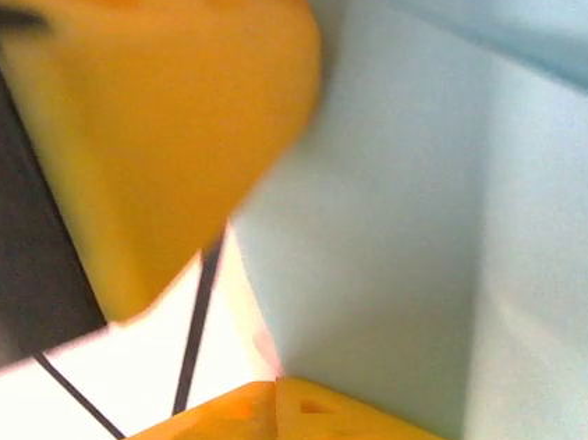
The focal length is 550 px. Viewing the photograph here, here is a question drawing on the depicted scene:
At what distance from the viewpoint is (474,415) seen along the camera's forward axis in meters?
0.075

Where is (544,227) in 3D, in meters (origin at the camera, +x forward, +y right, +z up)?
(0.064, 0.029, -0.001)

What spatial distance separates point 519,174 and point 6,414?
6.45 inches

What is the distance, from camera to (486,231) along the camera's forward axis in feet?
0.224

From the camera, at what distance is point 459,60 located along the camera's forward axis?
0.065 metres

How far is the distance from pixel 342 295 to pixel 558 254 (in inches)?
1.19

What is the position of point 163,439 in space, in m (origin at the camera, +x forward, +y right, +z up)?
(0.071, -0.017, -0.029)

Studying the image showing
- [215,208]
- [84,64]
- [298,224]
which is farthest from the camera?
[298,224]

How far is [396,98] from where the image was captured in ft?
0.230

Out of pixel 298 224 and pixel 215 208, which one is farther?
pixel 298 224

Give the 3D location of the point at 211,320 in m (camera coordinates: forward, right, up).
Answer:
(0.100, -0.015, -0.018)

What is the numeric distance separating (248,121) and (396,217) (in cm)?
2.5

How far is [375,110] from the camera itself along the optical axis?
72mm

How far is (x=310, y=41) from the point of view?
0.065m

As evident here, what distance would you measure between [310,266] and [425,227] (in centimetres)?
2.0

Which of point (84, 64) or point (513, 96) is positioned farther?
point (513, 96)

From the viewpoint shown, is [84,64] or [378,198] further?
[378,198]

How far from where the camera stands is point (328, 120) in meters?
0.076

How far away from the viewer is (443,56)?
0.066 meters

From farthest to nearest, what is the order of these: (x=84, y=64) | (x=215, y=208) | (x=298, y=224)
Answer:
1. (x=298, y=224)
2. (x=215, y=208)
3. (x=84, y=64)

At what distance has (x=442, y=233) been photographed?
7.1cm
